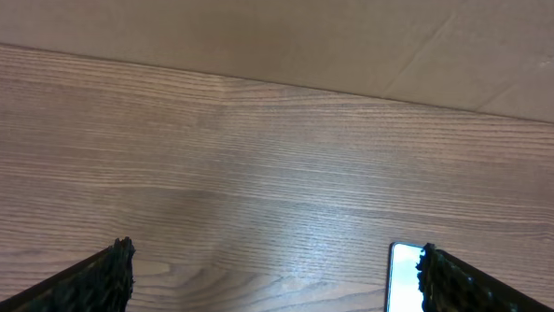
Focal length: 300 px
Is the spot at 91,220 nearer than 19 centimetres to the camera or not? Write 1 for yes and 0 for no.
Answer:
0
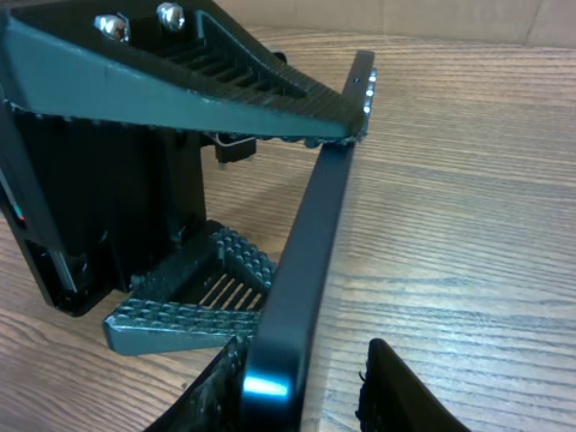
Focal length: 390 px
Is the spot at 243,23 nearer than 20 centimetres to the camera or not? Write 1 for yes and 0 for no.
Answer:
0
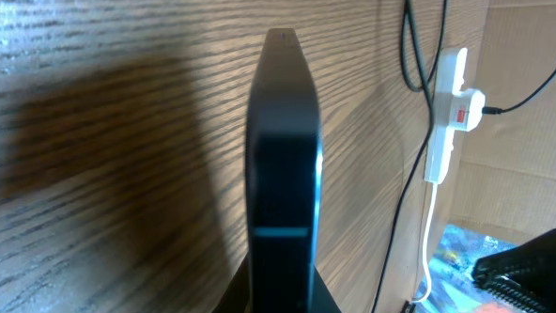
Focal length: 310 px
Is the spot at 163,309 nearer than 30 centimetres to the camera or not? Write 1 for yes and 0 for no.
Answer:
1
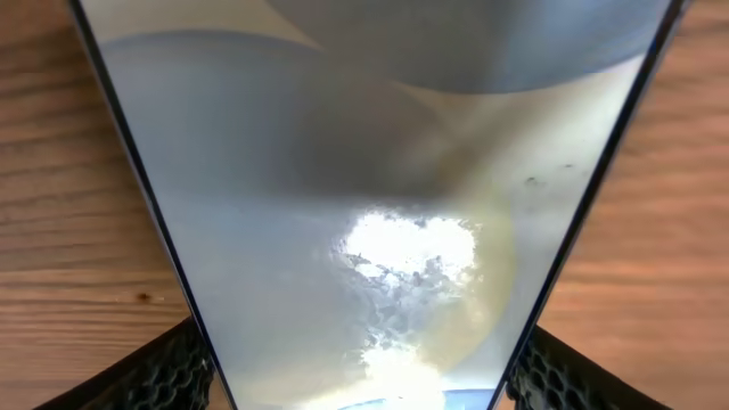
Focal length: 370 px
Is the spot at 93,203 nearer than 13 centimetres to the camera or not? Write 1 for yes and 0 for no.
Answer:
1
